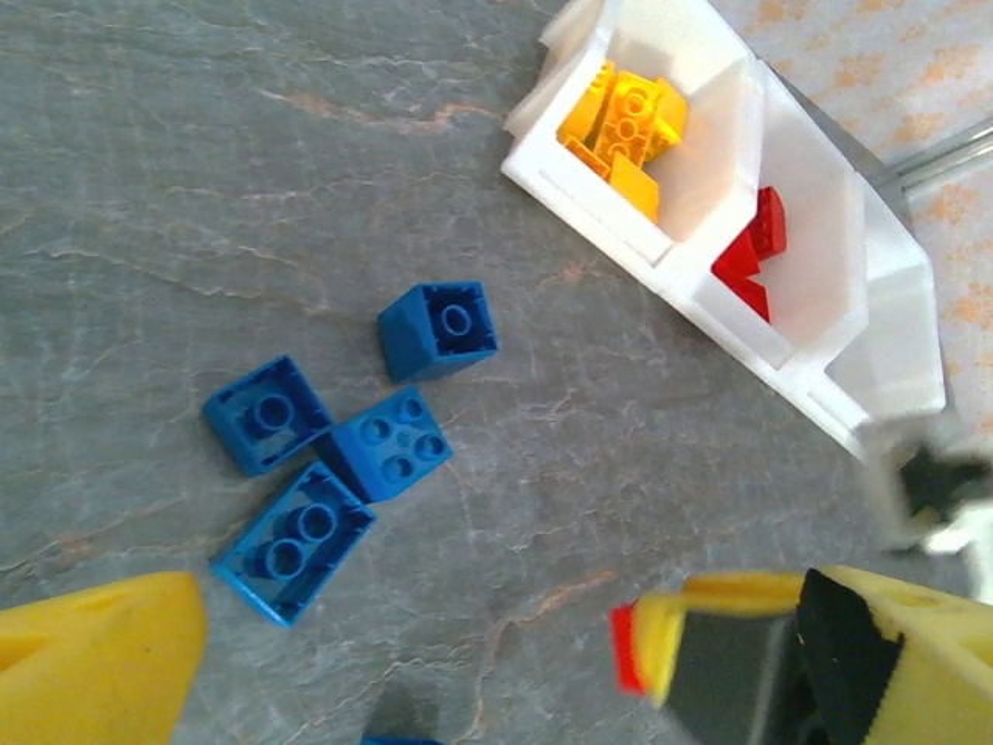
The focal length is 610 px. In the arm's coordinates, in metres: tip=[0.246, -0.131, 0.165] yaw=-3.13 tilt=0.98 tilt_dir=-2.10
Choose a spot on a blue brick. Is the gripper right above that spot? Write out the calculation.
Blue brick: pixel (281, 562)
Going straight down, the gripper lands at: (244, 596)
Offset right in the picture ≈ 0.011 m
Offset up in the picture ≈ 0.011 m
Picture right, in the arm's axes = (cos(yaw), sin(yaw)) = (cos(-3.13), sin(-3.13)) = (-1.000, -0.012)
Picture up, in the arm's axes = (-sin(yaw), cos(yaw)) = (0.012, -1.000)
Move = offset right × picture right + offset up × picture up = 0.011 × (-1.000, -0.012) + 0.011 × (0.012, -1.000) = (-0.011, -0.011) m
Target = tip + move = (0.246, -0.131) + (-0.011, -0.011) = (0.235, -0.142) m
Length of the move = √((-0.011)² + (-0.011)²) = 0.016 m
Lined up (within 0.02 m)? 0.016 < 0.02, so yes
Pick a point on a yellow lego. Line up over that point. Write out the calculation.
Yellow lego: pixel (629, 179)
Going straight down, the gripper lands at: (244, 596)
Offset right in the picture ≈ 0.184 m
Offset up in the picture ≈ 0.229 m
Picture right, in the arm's axes = (cos(yaw), sin(yaw)) = (cos(-3.13), sin(-3.13)) = (-1.000, -0.012)
Picture up, in the arm's axes = (-sin(yaw), cos(yaw)) = (0.012, -1.000)
Move = offset right × picture right + offset up × picture up = 0.184 × (-1.000, -0.012) + 0.229 × (0.012, -1.000) = (-0.181, -0.231) m
Target = tip + move = (0.246, -0.131) + (-0.181, -0.231) = (0.065, -0.362) m
Length of the move = √((-0.181)² + (-0.231)²) = 0.293 m
Lined up before moving (within 0.02 m)? 0.293 ≥ 0.02, so no
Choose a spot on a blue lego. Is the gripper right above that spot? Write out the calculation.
Blue lego: pixel (436, 332)
Going straight down, the gripper lands at: (244, 596)
Offset right in the picture ≈ 0.058 m
Offset up in the picture ≈ 0.101 m
Picture right, in the arm's axes = (cos(yaw), sin(yaw)) = (cos(-3.13), sin(-3.13)) = (-1.000, -0.012)
Picture up, in the arm's axes = (-sin(yaw), cos(yaw)) = (0.012, -1.000)
Move = offset right × picture right + offset up × picture up = 0.058 × (-1.000, -0.012) + 0.101 × (0.012, -1.000) = (-0.057, -0.102) m
Target = tip + move = (0.246, -0.131) + (-0.057, -0.102) = (0.189, -0.233) m
Length of the move = √((-0.057)² + (-0.102)²) = 0.117 m
Lined up (within 0.02 m)? 0.117 ≥ 0.02, so no
